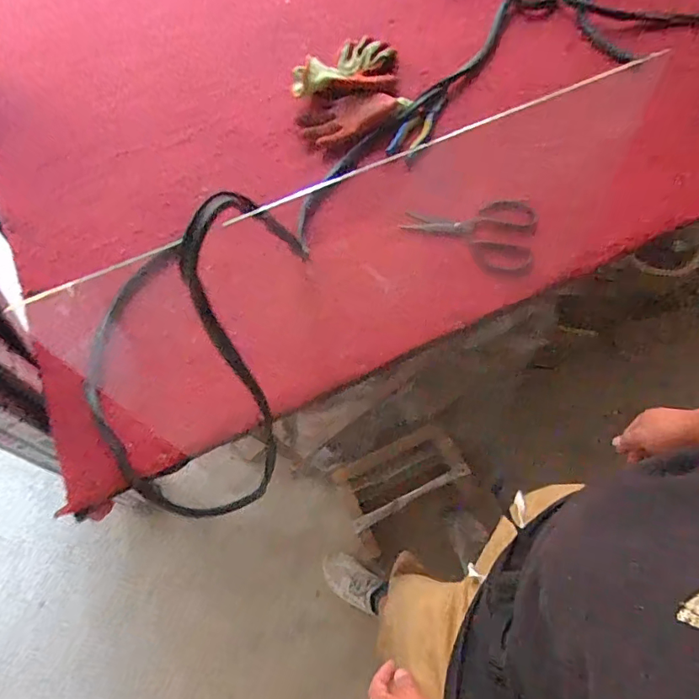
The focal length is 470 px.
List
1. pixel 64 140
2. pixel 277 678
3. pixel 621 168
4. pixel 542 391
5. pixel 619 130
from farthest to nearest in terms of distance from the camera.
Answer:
pixel 542 391 > pixel 277 678 > pixel 64 140 > pixel 621 168 > pixel 619 130

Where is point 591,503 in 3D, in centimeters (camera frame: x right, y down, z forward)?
(19.1, 12.1, 37.1)

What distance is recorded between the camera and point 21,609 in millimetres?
1364

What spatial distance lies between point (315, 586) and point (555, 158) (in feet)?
3.89

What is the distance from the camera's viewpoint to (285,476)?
1330mm

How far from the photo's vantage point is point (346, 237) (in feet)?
2.81

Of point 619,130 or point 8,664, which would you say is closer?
point 619,130

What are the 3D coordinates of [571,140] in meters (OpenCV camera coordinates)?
(0.369, -0.348, 0.783)

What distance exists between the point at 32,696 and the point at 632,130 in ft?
6.33

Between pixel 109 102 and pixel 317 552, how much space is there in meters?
1.19

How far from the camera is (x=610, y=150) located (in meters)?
0.80

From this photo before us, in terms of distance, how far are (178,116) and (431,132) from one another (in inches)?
20.61

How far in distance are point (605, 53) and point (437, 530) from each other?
1218 mm

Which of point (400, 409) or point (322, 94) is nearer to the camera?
point (322, 94)

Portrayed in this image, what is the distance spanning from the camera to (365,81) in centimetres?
92.1

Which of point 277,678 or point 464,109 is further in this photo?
point 277,678

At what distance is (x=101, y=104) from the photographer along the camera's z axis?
947 millimetres

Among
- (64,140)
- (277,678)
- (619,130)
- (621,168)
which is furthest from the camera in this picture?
(277,678)

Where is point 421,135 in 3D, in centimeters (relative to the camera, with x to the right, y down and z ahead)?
(13.7, -40.9, 89.9)

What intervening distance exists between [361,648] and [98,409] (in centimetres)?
98.7

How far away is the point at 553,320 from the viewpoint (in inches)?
50.16

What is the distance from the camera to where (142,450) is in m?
0.68

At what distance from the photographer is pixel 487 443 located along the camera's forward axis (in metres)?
1.38
